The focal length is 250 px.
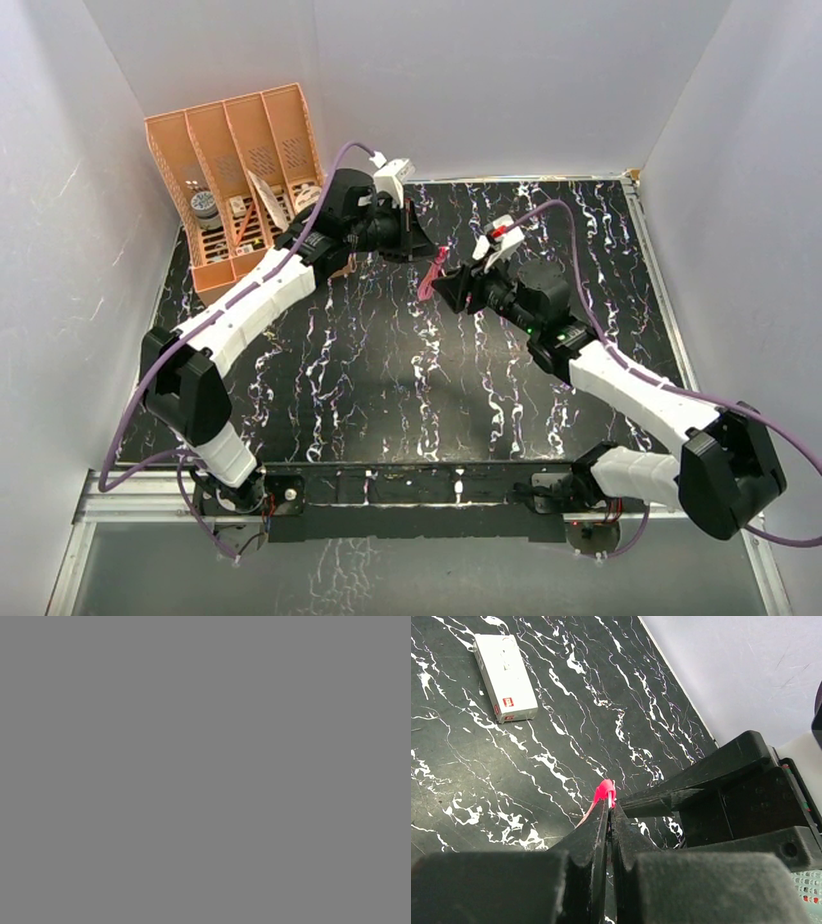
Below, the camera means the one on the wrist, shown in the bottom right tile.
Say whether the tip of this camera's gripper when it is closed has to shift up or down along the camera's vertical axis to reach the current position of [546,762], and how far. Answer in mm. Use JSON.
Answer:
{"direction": "up", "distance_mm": 33}

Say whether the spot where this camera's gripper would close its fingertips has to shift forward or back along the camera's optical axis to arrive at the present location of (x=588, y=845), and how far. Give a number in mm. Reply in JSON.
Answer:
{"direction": "back", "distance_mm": 70}

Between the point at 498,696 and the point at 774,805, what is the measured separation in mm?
331

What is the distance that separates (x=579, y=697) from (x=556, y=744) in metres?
0.101

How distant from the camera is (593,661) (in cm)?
47.7

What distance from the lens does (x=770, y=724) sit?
58.8 centimetres

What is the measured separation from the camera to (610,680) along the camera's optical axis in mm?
493

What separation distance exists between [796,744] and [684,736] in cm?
44.8

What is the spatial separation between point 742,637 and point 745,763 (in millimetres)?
486

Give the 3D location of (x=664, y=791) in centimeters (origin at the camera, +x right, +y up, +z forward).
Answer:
(3.8, -1.4, 18.1)

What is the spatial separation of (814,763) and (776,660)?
18.46 inches

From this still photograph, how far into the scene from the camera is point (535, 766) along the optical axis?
38.1 centimetres

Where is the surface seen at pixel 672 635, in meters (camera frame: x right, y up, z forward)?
(0.144, 0.326, 0.598)

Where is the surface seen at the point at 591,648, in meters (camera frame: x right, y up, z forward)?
(-0.039, 0.235, 0.480)

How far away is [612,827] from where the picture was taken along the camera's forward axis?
3.95 inches

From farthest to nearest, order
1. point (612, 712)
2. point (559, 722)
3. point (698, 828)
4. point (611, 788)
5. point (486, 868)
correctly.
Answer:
point (612, 712), point (559, 722), point (698, 828), point (611, 788), point (486, 868)

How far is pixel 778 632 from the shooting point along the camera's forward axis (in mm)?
476

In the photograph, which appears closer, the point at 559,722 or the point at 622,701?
the point at 559,722

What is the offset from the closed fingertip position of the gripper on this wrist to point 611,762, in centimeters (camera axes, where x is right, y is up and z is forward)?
(0.1, 3.5, 31.3)

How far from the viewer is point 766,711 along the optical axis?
576 mm

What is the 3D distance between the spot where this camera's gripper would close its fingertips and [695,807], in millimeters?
91

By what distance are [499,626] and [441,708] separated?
0.526 feet

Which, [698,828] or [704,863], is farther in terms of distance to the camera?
[698,828]

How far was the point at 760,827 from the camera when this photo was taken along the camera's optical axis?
0.521ft

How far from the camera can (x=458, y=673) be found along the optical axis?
1.120 feet

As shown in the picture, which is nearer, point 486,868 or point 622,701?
point 486,868

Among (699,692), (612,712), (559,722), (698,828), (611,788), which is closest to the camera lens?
(611,788)
